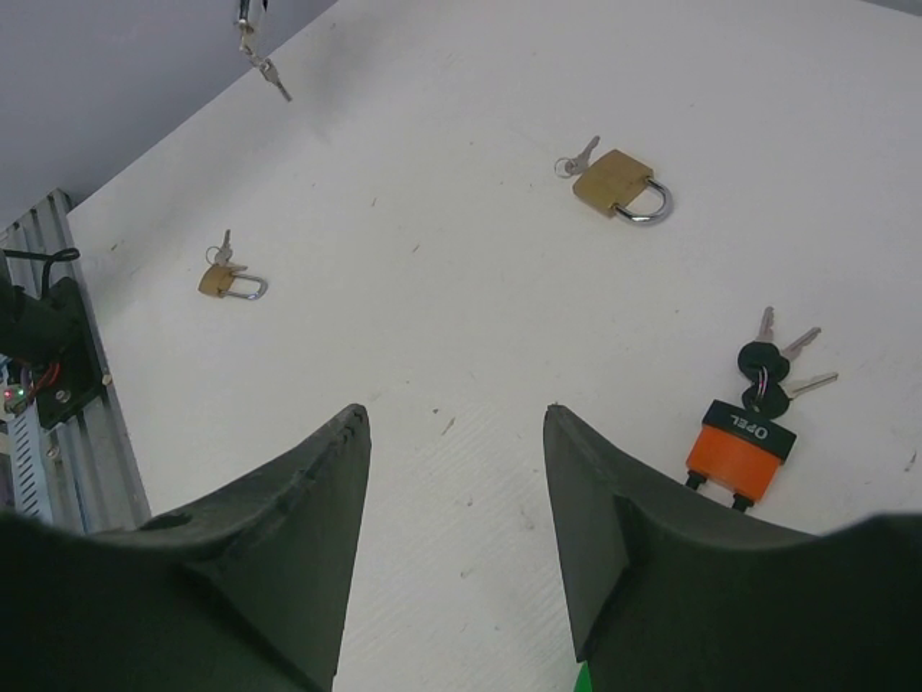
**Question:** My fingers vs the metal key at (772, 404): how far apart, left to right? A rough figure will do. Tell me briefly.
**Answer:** Looks like 179mm to the right.

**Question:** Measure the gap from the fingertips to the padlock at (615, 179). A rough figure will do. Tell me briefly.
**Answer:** Around 331mm, I'd say.

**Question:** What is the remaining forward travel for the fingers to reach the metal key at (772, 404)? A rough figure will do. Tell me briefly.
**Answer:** About 98mm, forward only.

